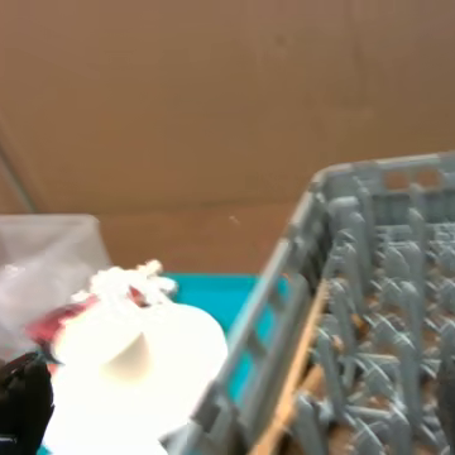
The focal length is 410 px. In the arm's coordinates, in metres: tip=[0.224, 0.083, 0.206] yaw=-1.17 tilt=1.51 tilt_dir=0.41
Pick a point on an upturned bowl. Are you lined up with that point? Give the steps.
Upturned bowl: at (140, 367)
Going straight down, the gripper lands: below the image
Gap right in the image ~ -0.141 m
Gap up in the image ~ 0.190 m
Image right, in the arm's axes = (cos(yaw), sin(yaw)) = (cos(-1.17), sin(-1.17)) = (0.390, -0.921)
Image up, in the arm's axes = (-sin(yaw), cos(yaw)) = (0.921, 0.390)
Move = gap right * image right + gap up * image up = -0.141 * (0.390, -0.921) + 0.190 * (0.921, 0.390) = (0.120, 0.204) m
Goal = tip + move = (0.224, 0.083) + (0.120, 0.204) = (0.344, 0.287) m
Length of the move = sqrt(0.120**2 + 0.204**2) = 0.237 m
Lined up (within 0.02 m)? 0.237 >= 0.02, so no
